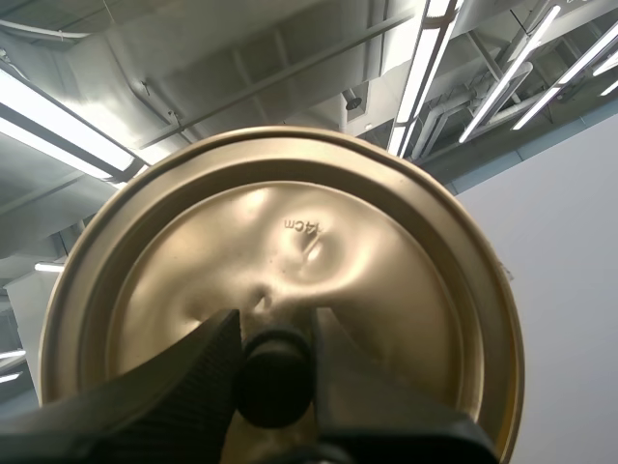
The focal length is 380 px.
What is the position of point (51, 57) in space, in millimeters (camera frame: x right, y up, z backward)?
(-954, 616, -1360)

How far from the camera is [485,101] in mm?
2948

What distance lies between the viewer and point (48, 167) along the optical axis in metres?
1.694

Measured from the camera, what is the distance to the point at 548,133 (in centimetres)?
395.7

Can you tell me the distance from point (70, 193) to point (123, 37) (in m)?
1.003

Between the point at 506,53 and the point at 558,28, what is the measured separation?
0.322 m

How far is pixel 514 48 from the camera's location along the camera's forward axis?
248.0cm

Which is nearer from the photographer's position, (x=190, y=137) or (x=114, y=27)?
(x=114, y=27)

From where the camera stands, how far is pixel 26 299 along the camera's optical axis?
8.699 ft

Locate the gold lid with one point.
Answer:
(290, 232)

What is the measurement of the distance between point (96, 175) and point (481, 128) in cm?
362.0

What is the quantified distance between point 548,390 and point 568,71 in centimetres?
357.8

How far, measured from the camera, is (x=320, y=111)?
2.331 meters

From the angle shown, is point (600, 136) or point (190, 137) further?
point (190, 137)

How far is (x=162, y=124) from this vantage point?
162.5 cm

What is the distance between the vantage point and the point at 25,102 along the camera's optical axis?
100.3 cm

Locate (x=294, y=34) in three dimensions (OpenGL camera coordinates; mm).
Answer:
(-77, 761, -1485)

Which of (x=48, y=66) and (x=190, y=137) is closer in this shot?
(x=48, y=66)
